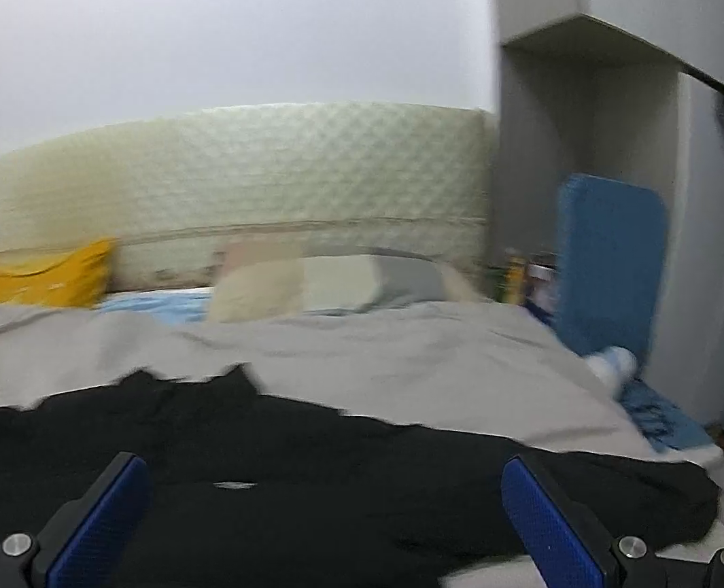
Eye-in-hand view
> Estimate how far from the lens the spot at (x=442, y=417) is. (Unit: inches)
About 22.7 in
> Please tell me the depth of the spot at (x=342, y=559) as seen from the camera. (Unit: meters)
About 0.304 m
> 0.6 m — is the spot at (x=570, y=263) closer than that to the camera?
No
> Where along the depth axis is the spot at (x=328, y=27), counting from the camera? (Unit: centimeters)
About 109.1 cm
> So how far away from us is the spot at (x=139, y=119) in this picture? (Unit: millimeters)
About 1090 mm
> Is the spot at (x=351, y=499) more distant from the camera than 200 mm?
Yes
